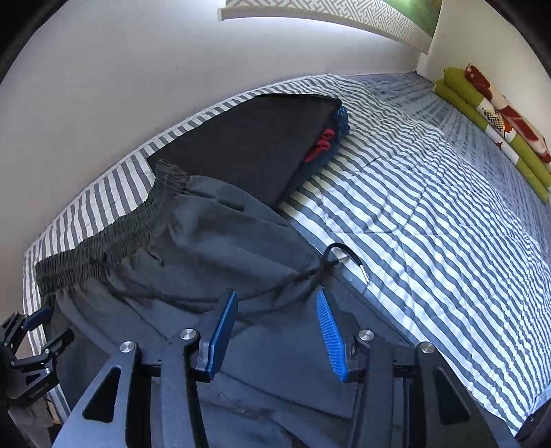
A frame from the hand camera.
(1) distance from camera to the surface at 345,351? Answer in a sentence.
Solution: The surface at 345,351 is at a depth of 6.7 cm.
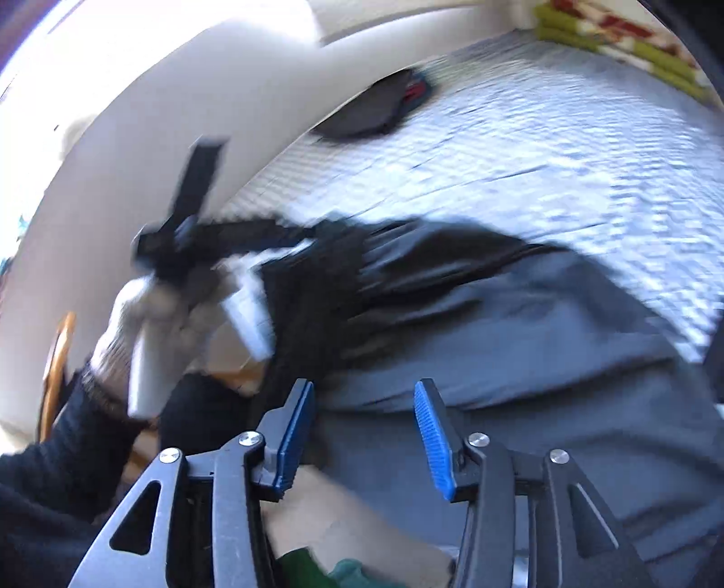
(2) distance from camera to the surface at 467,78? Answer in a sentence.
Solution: The surface at 467,78 is at a depth of 51.0 cm.
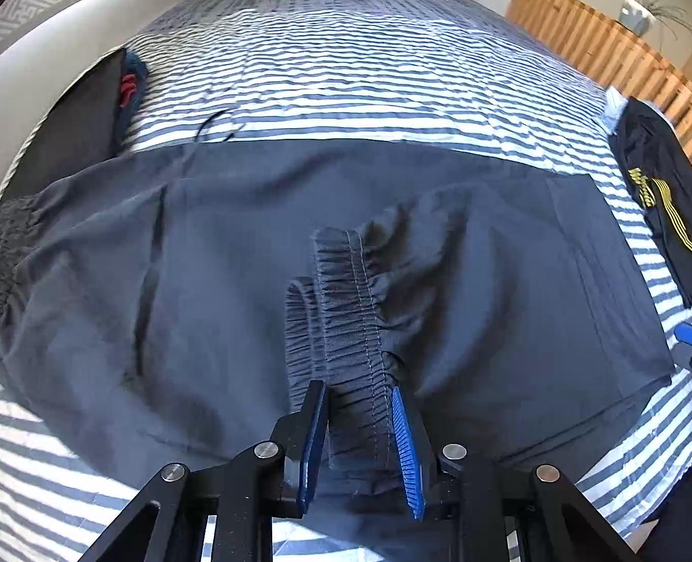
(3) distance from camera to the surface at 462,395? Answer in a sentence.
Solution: The surface at 462,395 is at a depth of 18.2 cm.
